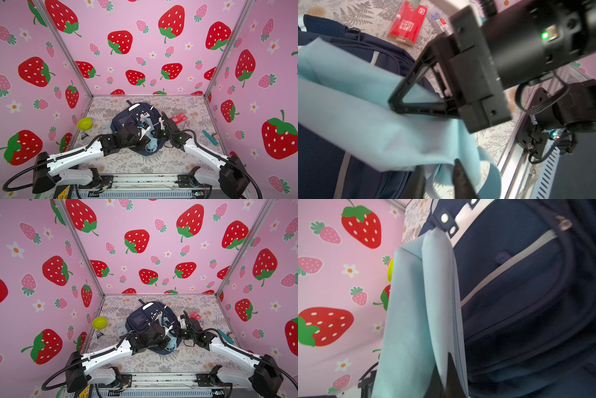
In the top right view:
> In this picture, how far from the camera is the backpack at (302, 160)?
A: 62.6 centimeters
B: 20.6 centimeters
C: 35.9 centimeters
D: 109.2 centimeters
B
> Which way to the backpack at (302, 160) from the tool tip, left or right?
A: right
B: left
B
